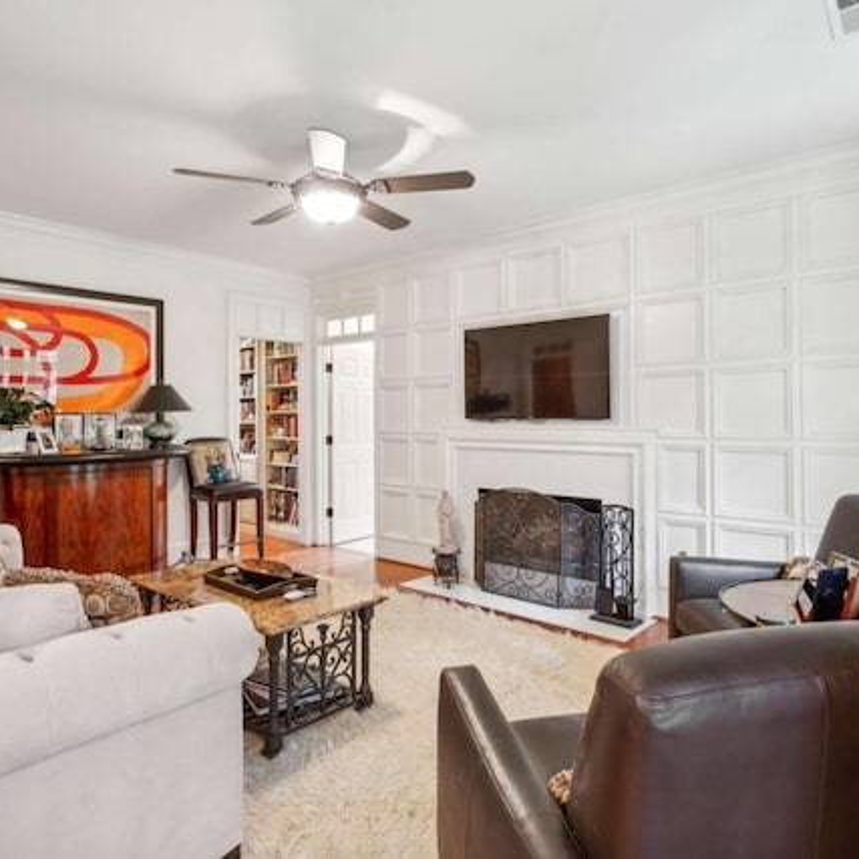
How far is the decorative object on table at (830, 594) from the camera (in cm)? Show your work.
Endpoints: (834, 567), (826, 621)
True span ≈ 15.7 cm
Span in pixels = √((834 − 826)² + (621 − 567)²) = 55 px
Focal length ≈ 600 px
Distance from the camera = focal length × true span / span in pixels = 600 × 15.7 / 55 = 171.3 cm
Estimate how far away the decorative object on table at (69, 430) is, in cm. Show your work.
Endpoints: (68, 413), (68, 452)
True span ≈ 28.3 cm
Span in pixels = 452 − 413 = 39 px
Distance from the camera = focal length × true span / span in pixels = 600 × 28.3 / 39 = 435.4 cm
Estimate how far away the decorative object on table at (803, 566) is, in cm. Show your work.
Endpoints: (784, 565), (824, 565)
True span ≈ 16.3 cm
Span in pixels = 824 − 784 = 40 px
Distance from the camera = focal length × true span / span in pixels = 600 × 16.3 / 40 = 244.5 cm
